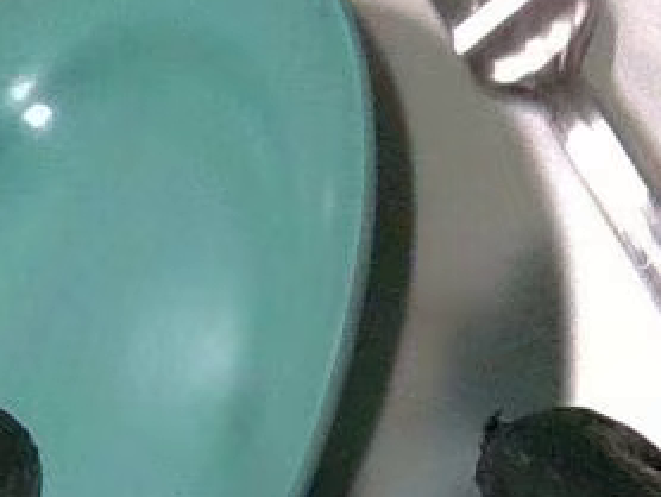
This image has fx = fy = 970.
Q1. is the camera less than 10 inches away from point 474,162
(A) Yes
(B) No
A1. (A) Yes

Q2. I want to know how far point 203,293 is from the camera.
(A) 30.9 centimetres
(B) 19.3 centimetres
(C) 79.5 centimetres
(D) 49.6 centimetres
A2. (B) 19.3 centimetres

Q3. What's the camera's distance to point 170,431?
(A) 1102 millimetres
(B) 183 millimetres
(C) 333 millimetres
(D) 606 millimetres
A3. (B) 183 millimetres

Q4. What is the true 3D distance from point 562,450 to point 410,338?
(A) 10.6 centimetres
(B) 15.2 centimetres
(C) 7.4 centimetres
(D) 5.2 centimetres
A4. (C) 7.4 centimetres

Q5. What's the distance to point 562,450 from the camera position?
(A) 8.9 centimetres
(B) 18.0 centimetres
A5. (A) 8.9 centimetres

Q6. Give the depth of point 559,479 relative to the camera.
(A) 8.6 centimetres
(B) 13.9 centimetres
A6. (A) 8.6 centimetres

